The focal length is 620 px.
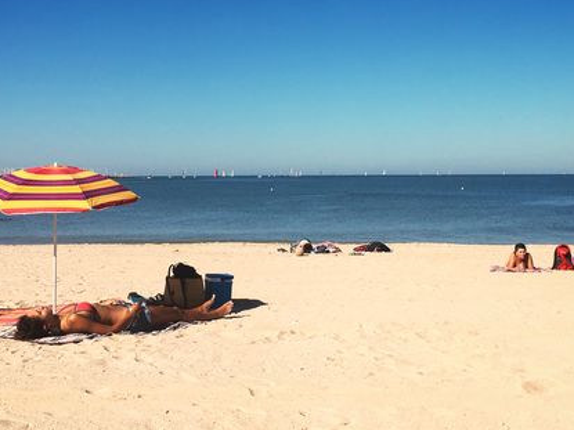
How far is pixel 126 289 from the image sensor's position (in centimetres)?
1199

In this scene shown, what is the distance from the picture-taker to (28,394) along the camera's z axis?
5.79m

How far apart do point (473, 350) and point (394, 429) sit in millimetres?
2573

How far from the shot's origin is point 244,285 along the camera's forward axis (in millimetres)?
12365

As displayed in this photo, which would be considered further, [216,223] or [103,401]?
[216,223]

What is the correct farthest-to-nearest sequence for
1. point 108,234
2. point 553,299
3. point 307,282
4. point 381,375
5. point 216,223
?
1. point 216,223
2. point 108,234
3. point 307,282
4. point 553,299
5. point 381,375

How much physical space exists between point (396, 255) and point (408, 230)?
1712cm

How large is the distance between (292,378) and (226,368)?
78cm

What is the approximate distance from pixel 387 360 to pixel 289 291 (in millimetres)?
4863

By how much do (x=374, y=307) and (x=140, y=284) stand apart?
16.9 ft

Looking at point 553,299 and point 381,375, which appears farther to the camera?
point 553,299

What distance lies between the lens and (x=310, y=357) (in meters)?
7.03

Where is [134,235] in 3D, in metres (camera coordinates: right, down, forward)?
(-7.77, 1.06, 32.17)

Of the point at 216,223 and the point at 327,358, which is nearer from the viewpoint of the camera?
the point at 327,358

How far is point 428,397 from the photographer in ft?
18.6

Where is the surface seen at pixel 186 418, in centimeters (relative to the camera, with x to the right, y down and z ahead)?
(-84, 169, 524)

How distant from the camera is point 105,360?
6896 mm

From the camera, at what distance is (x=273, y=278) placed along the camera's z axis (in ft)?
43.8

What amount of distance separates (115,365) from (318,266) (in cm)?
921

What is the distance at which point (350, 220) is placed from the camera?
145 feet

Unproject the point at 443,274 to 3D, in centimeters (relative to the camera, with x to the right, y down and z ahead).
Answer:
(350, 133, 1375)

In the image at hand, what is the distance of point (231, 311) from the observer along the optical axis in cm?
964

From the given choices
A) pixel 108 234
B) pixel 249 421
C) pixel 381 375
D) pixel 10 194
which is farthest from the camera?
pixel 108 234
